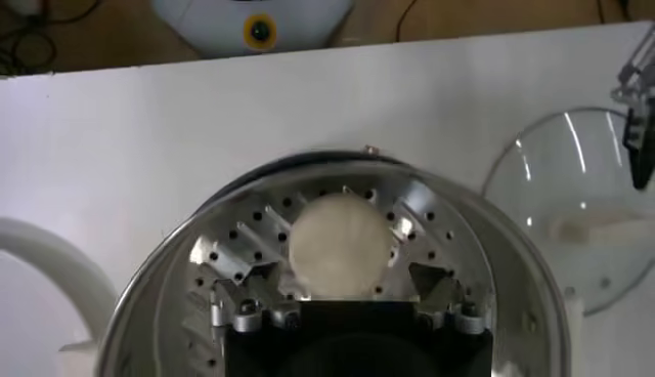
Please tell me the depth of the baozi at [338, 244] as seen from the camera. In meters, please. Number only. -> 0.219
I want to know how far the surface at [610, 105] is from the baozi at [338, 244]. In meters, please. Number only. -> 0.445
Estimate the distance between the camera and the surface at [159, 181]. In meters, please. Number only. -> 0.379
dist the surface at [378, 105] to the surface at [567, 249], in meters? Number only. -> 0.326
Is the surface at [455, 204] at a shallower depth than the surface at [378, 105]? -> yep
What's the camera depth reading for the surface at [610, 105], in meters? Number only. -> 0.434
